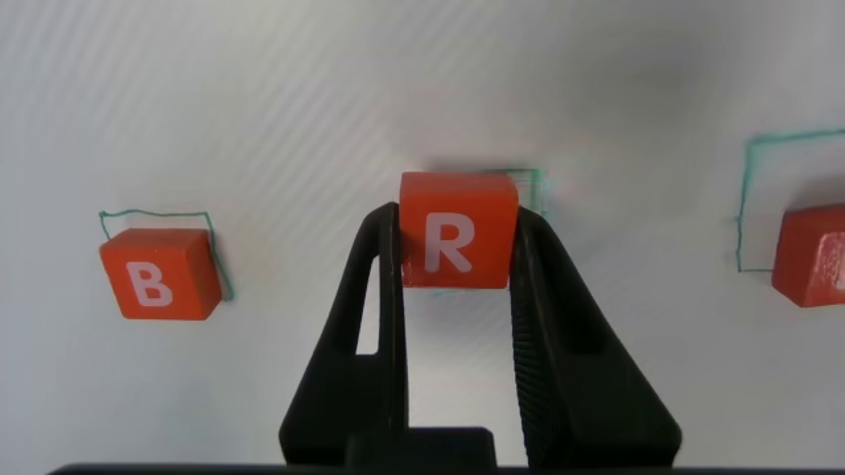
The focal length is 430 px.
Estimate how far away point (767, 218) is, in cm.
13.9
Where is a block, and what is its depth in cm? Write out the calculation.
Location: (160, 265)
Edges: (161, 230), (161, 318)
Apparent size = 318 − 230 = 88 px
Physical size ≈ 3.1 cm
Depth = focal length × physical size ÷ apparent size = 430 × 3.1 ÷ 88 = 15.1 cm
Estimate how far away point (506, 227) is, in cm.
10.7
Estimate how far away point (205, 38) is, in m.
0.123
